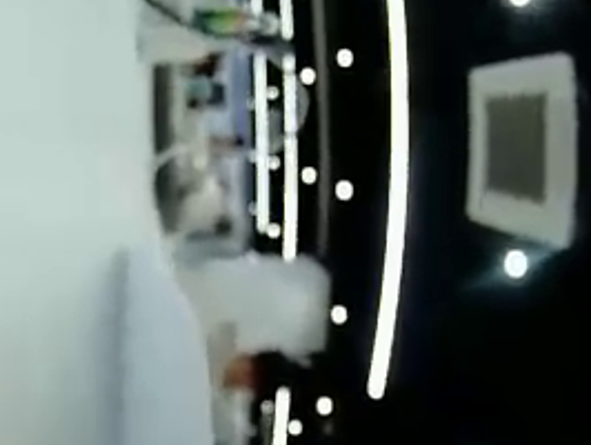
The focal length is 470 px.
the surface at x=403, y=361 or the surface at x=481, y=203 nearer to camera
Answer:
the surface at x=481, y=203
What is the distance between the camera and the surface at x=334, y=127 in meters?
Answer:
6.02 m
Depth estimate for the surface at x=545, y=110, please. Measure in meters.
Answer:
2.27 m
